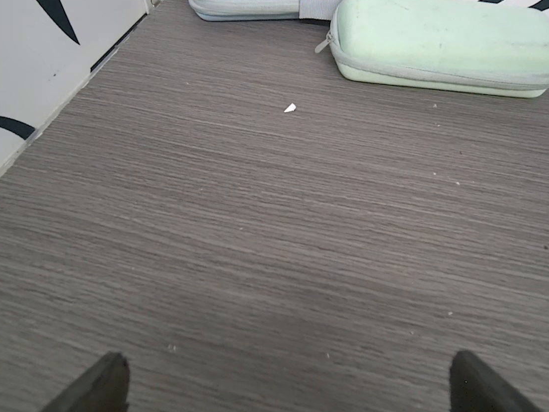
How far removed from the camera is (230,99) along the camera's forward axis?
0.857 ft

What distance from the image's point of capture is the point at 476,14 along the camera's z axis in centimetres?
25.8

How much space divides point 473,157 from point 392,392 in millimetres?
160

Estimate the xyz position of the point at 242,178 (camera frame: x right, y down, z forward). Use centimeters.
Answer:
(-2.1, -1.7, 21.4)

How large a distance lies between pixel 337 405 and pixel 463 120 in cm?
21.3

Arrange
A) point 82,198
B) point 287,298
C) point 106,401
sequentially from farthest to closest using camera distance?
1. point 82,198
2. point 287,298
3. point 106,401

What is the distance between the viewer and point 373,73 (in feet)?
0.855

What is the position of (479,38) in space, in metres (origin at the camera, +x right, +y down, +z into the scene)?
(0.152, -0.117, 0.242)

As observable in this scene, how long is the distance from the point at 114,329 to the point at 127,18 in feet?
1.137

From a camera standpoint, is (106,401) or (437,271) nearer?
(106,401)

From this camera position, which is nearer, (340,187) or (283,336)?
(283,336)

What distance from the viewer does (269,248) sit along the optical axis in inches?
7.29

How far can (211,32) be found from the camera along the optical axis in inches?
12.73

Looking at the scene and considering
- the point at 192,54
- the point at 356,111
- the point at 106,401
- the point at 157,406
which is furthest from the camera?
the point at 192,54

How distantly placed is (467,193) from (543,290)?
2.49 inches

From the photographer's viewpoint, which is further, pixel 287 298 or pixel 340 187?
pixel 340 187

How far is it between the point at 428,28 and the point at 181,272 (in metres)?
0.239

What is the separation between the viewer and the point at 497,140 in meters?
0.241

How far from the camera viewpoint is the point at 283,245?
18.6cm

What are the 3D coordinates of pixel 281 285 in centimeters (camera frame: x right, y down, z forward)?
(0.4, 3.7, 17.3)

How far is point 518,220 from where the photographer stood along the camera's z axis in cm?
20.0

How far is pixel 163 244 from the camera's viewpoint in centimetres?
18.6

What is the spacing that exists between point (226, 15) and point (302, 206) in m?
0.227
